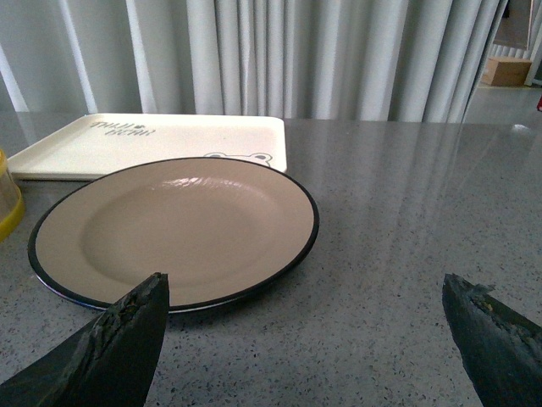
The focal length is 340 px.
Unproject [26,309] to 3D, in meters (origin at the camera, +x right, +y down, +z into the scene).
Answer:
(-0.184, 0.077, 0.252)

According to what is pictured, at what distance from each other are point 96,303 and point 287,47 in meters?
0.581

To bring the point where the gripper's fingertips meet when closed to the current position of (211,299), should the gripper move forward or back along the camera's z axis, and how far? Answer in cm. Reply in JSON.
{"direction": "forward", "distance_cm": 10.0}

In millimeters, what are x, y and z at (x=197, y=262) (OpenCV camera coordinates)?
(-64, 47, 292)

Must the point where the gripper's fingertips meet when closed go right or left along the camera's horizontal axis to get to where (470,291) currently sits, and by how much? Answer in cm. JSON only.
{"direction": "right", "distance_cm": 4.5}

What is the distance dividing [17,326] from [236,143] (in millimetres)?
397

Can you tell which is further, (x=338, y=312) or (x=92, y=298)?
(x=338, y=312)

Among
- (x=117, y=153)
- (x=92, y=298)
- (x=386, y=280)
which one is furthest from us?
(x=117, y=153)

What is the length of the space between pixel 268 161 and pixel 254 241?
0.225 m

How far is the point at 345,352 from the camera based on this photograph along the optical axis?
22.4 cm

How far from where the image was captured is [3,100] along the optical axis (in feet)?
2.365

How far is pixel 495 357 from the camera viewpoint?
78 millimetres

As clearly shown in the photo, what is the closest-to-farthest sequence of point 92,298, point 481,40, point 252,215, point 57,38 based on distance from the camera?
point 92,298, point 252,215, point 481,40, point 57,38

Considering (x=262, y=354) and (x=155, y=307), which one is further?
(x=262, y=354)

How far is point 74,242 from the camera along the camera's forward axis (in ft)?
0.846

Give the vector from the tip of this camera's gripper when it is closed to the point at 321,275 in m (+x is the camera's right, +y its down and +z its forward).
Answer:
(0.035, 0.035, 0.189)

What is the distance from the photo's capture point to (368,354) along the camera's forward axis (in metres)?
0.222

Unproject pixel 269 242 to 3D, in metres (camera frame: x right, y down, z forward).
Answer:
(-0.001, 0.028, 0.278)

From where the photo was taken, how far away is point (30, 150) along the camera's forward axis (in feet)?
1.650

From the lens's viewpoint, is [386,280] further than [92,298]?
Yes

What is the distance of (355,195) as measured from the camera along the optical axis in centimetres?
41.8

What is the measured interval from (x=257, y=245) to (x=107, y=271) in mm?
119

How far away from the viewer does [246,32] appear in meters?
0.608

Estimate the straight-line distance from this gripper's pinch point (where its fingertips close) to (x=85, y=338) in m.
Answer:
0.056

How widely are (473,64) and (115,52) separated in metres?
0.700

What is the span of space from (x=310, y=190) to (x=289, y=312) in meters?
0.204

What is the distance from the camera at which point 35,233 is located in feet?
0.820
